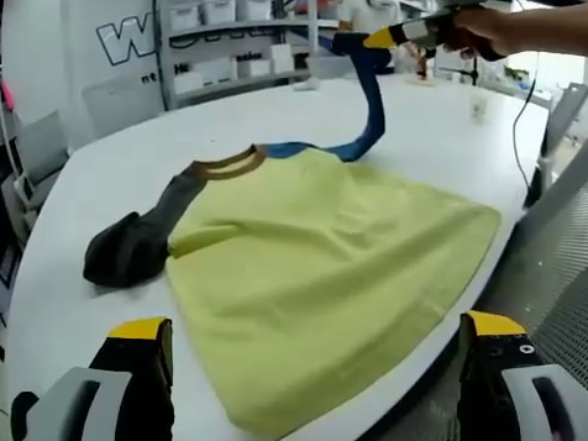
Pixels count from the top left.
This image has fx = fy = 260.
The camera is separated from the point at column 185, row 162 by 492 millimeters.
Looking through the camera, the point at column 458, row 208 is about 287 millimeters away.
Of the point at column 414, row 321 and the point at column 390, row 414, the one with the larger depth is the point at column 414, row 321.
